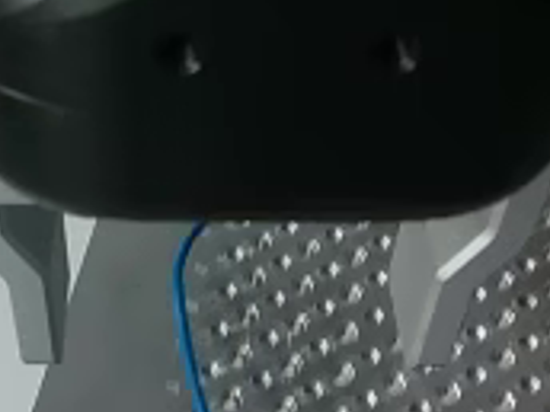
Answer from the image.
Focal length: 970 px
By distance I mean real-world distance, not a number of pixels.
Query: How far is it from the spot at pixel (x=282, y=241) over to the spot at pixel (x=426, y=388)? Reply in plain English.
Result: I get 9 centimetres.
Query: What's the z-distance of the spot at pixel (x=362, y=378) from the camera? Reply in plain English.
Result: The spot at pixel (x=362, y=378) sits about 37 centimetres away.
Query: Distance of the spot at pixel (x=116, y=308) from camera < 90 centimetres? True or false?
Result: true
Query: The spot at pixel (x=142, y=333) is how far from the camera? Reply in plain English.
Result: 38 centimetres from the camera.
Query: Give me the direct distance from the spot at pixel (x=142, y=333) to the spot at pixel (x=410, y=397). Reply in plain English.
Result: Estimated: 11 centimetres.
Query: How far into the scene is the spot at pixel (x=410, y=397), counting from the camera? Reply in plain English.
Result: I'd say 37 centimetres.
